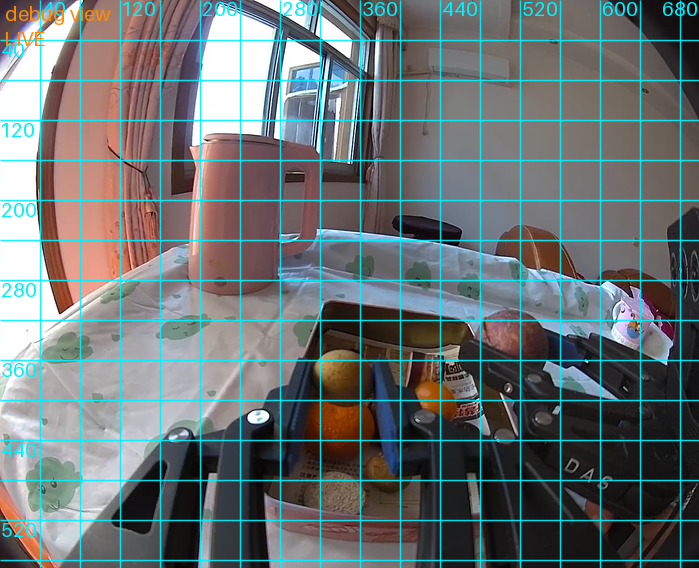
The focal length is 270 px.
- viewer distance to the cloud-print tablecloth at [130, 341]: 216 mm.
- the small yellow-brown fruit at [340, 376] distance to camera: 107 mm.
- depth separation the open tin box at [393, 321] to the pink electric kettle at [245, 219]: 54 mm.
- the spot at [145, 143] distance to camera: 553 mm.
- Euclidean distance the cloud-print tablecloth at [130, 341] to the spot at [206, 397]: 124 mm.
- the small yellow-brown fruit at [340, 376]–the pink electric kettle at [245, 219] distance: 281 mm.
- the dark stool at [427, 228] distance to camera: 1962 mm.
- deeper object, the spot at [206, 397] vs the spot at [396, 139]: The spot at [396, 139].
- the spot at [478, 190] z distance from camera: 2112 mm.
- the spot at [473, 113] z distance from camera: 1822 mm.
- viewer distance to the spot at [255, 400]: 195 mm.
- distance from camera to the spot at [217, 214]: 304 mm.
